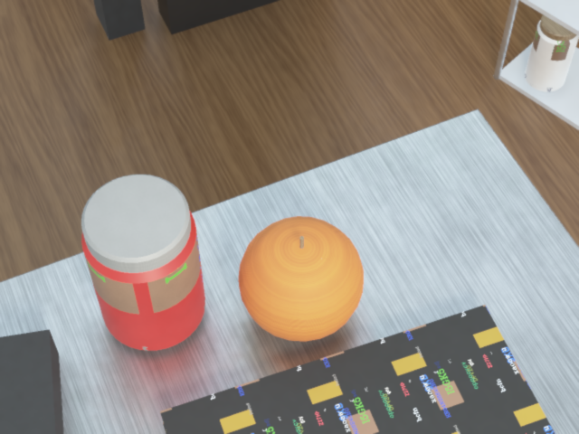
The spot at pixel (28, 7) or the jar near (144, 261), which one's closer? the jar near (144, 261)
Next: the spot at pixel (323, 226) or the spot at pixel (229, 56), which is closer to the camera? the spot at pixel (323, 226)
Say the depth of the spot at pixel (245, 261). Give it in cm. 65.3 centimetres
From the camera's point of view, is the spot at pixel (105, 278) more than 130 centimetres away? no
What is the true 3D distance from the spot at pixel (229, 56) to the jar near (144, 261)? Give it in cm. 149.0 centimetres
Tell me the distance between the spot at pixel (245, 261) and the spot at pixel (323, 226). Give it in cm. 5.3 centimetres
